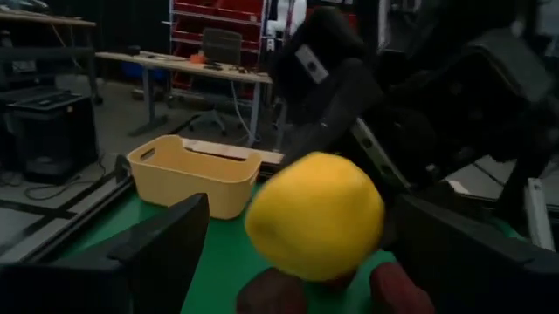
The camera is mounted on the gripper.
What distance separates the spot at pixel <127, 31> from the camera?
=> 344.8 cm from the camera.
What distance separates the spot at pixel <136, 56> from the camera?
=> 269.3 cm from the camera.
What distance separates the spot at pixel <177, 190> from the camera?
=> 44.3 cm from the camera.
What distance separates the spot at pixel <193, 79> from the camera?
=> 328.5 cm from the camera.
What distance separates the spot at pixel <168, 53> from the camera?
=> 348.1 cm from the camera.
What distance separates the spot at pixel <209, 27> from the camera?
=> 320.0 cm from the camera.
